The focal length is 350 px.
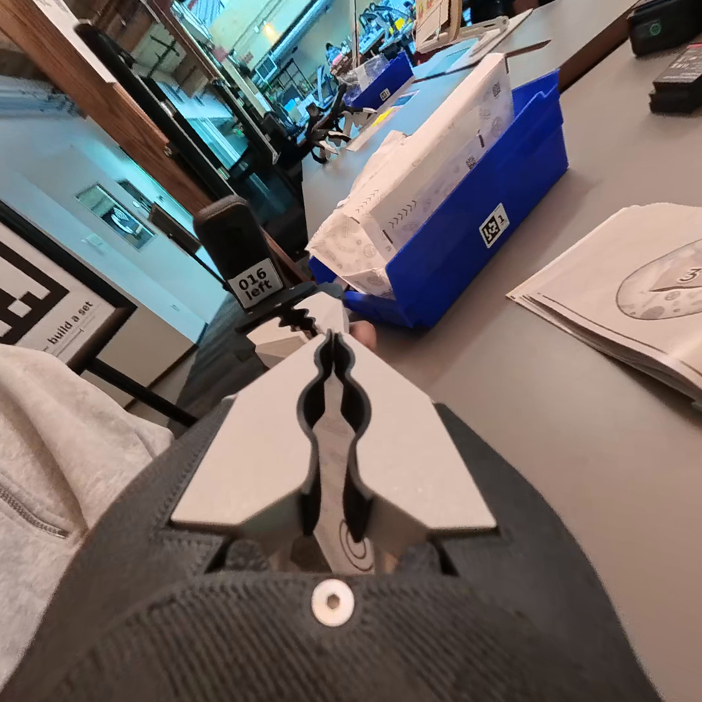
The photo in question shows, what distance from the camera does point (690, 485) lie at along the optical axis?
188 mm

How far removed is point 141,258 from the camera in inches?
164.44

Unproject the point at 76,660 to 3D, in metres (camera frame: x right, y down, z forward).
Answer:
(-0.037, 0.041, 0.043)

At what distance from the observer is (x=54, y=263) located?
0.53 m

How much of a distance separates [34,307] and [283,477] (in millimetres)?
642

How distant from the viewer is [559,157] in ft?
1.38

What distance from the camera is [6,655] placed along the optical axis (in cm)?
14.0

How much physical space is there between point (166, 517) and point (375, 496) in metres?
0.04

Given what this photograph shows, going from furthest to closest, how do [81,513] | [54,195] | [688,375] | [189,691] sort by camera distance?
[54,195] > [81,513] > [688,375] > [189,691]

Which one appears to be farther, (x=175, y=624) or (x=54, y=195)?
(x=54, y=195)

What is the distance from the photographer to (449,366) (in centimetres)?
34.9

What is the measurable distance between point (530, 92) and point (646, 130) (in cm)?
12.7

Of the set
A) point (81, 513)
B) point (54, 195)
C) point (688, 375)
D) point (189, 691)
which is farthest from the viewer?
point (54, 195)

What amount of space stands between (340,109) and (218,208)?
153.9cm

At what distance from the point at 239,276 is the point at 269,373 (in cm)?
19.7

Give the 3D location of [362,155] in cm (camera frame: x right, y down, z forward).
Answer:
(2.8, -64.4, 116.8)

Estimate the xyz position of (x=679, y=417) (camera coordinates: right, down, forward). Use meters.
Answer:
(0.189, 0.039, 0.210)

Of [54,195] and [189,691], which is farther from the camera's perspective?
[54,195]

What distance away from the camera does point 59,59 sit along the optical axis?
1.30 meters

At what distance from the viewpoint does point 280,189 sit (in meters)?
2.12

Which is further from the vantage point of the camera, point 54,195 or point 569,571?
point 54,195

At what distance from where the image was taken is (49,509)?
0.20 meters

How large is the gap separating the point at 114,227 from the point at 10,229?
14.642 ft
